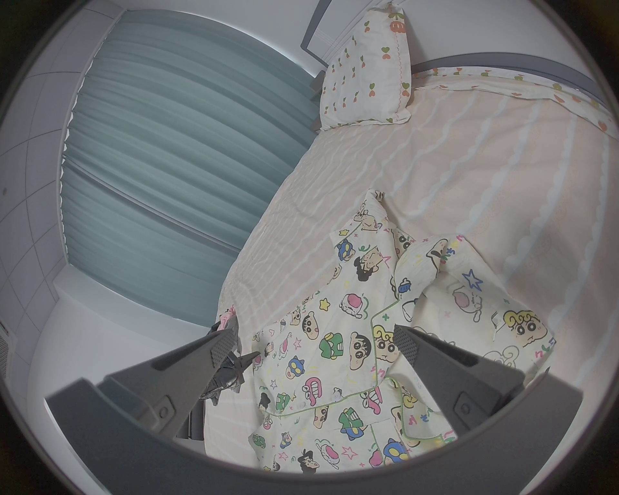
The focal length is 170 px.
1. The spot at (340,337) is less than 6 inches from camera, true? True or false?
False.
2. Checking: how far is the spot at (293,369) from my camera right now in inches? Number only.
12
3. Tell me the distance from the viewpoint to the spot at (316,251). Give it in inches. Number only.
17
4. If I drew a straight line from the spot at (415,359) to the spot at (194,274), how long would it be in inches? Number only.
85
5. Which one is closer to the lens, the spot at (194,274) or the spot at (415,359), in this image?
spot at (415,359)
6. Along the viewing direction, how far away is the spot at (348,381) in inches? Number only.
8
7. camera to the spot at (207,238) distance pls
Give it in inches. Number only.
59
